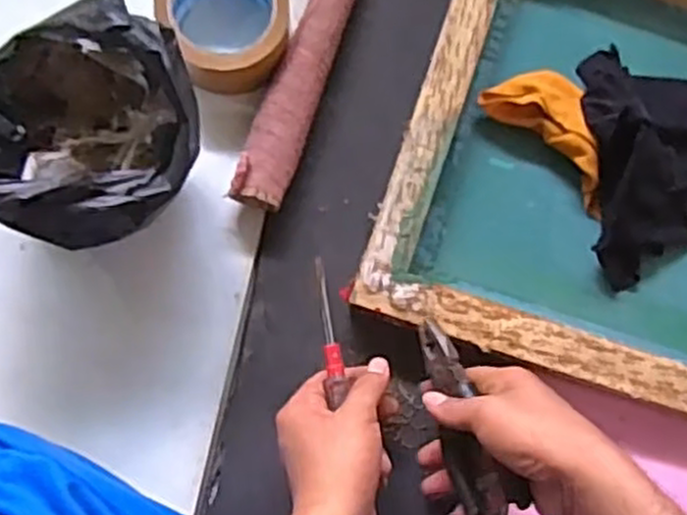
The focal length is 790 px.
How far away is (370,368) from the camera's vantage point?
1.825ft

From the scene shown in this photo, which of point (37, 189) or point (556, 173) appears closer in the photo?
point (37, 189)

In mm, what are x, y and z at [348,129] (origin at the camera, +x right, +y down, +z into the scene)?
(7, -100, 644)

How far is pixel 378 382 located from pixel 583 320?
19.2 cm

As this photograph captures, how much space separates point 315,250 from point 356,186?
0.06m

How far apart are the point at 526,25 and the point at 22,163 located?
1.321 ft

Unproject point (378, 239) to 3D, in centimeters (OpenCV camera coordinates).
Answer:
(2.8, -1.1, 59.4)

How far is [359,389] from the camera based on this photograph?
530 millimetres

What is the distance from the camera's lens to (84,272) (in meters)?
0.62

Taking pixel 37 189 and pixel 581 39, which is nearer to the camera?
pixel 37 189

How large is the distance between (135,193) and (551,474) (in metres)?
0.31

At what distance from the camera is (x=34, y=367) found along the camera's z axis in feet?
1.98

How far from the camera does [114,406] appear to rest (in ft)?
1.98

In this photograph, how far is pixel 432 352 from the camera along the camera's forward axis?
0.55m

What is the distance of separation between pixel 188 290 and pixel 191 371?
6.2 centimetres

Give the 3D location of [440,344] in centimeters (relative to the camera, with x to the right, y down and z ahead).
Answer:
(6.9, 6.3, 54.7)

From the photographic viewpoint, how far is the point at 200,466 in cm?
59.1

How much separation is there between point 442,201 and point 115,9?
27.4 cm

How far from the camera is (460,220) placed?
24.91 inches

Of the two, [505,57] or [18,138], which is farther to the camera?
[505,57]

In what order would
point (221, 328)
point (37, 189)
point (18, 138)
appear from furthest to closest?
point (221, 328) → point (18, 138) → point (37, 189)

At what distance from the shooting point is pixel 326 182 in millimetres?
638

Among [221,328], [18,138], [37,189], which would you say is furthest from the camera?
[221,328]
